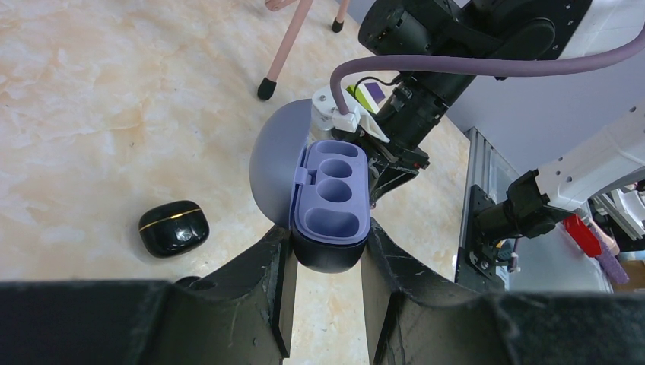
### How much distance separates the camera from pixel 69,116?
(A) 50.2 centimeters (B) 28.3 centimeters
B

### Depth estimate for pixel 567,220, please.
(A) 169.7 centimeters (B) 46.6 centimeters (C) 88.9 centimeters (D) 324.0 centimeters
C

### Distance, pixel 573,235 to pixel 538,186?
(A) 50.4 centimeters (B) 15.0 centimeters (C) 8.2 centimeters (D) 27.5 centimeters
A

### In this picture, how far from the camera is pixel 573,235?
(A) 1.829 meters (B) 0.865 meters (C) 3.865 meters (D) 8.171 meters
B

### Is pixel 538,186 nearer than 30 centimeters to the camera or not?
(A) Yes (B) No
B

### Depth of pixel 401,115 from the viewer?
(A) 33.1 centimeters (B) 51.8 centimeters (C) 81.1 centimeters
A

